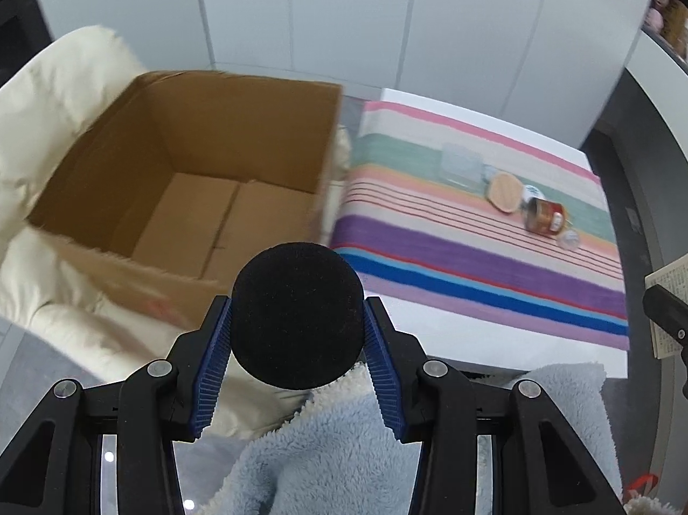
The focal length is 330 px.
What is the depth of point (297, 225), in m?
0.516
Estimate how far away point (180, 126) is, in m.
0.484
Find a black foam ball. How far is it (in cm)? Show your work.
Location: (297, 314)
Endpoints: (231, 316), (363, 316)
Size in the image = 363 - 231 = 132 px
Actual size ~ 4.6 cm
Depth = focal length * actual size / size in the image = 330 * 4.6 / 132 = 11.5 cm
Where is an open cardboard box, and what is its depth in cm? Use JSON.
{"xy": [195, 182], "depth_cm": 56.9}
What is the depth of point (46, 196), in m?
0.296
